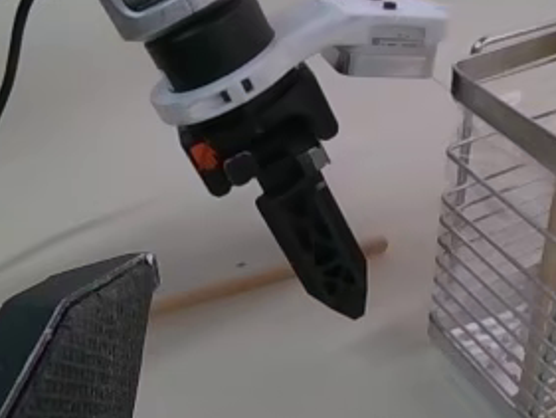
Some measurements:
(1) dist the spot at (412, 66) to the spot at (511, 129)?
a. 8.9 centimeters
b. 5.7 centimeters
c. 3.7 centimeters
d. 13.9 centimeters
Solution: a. 8.9 centimeters
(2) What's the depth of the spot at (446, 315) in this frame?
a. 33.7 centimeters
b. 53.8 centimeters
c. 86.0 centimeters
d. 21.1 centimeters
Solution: a. 33.7 centimeters
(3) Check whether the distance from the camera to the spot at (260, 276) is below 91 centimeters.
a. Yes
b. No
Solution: a. Yes
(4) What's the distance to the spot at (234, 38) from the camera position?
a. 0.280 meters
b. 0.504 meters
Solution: a. 0.280 meters
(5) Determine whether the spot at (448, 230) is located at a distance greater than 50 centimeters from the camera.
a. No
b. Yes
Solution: a. No
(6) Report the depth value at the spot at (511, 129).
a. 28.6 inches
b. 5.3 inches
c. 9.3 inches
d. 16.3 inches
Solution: c. 9.3 inches
